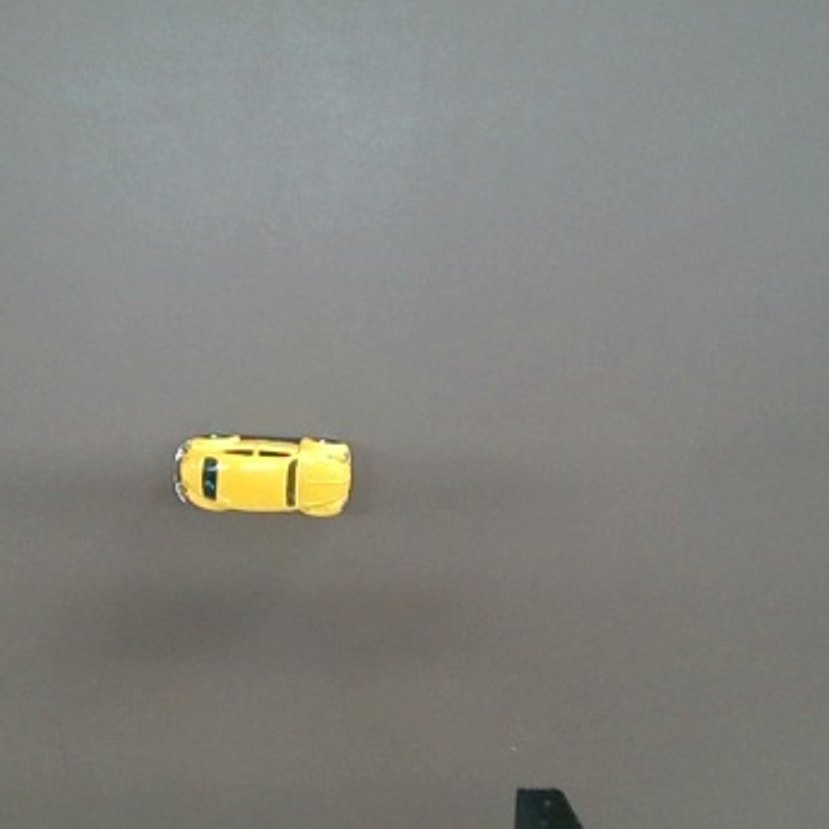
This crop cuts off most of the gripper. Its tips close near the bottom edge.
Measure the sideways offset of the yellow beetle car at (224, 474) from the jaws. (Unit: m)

0.037 meters left.

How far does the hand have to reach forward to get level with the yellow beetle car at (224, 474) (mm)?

398 millimeters.

